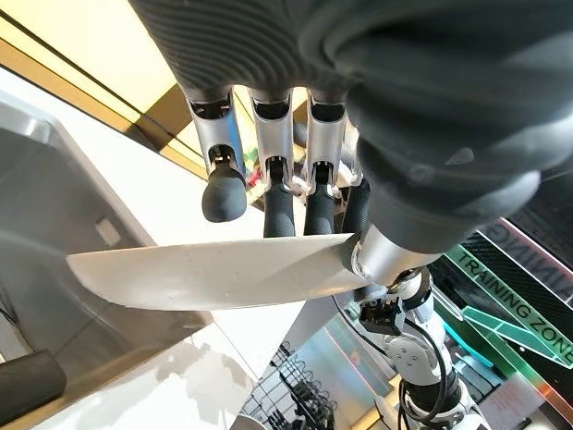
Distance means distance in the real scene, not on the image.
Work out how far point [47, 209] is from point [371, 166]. 50.7 centimetres
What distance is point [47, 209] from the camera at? 42.3 centimetres
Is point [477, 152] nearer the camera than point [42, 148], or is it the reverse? point [477, 152]
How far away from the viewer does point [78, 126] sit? 55.0 centimetres
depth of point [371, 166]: 6.7 centimetres
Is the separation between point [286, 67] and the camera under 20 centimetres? yes
